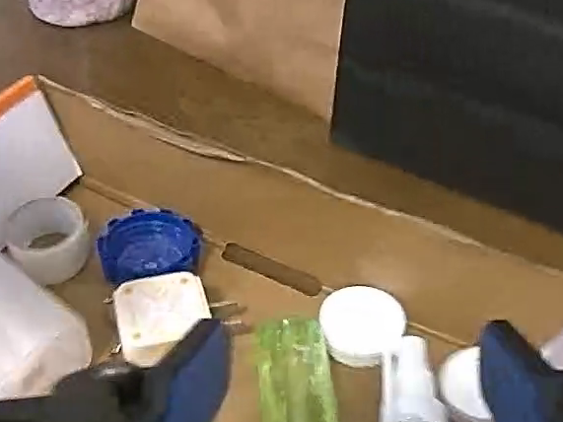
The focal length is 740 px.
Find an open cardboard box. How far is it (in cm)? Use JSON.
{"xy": [177, 142], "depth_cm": 37.4}
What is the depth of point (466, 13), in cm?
40.3
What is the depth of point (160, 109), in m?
0.504
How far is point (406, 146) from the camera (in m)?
0.468
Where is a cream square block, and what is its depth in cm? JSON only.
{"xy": [158, 315], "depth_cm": 32.1}
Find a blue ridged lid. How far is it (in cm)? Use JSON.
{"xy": [148, 241], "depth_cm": 37.1}
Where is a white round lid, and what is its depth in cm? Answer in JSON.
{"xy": [362, 324], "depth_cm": 35.0}
